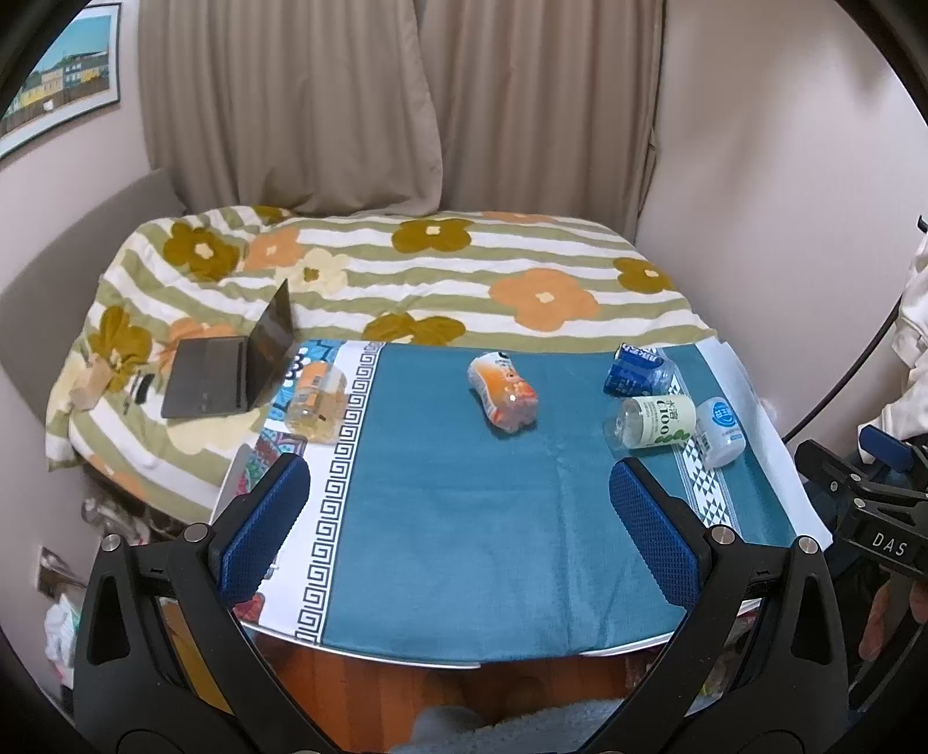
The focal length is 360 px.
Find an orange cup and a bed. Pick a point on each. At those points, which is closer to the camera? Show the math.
Orange cup: pixel (503, 393), depth ≈ 38.7 cm
Bed: pixel (435, 279), depth ≈ 97.3 cm
Compare the depths: 38.7 < 97.3
Closer: orange cup
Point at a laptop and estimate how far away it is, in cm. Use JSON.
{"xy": [232, 372], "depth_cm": 71.3}
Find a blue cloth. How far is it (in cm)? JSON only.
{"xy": [464, 522], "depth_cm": 33.0}
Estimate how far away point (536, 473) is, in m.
0.373
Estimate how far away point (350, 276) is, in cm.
99.9
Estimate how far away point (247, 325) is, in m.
0.846
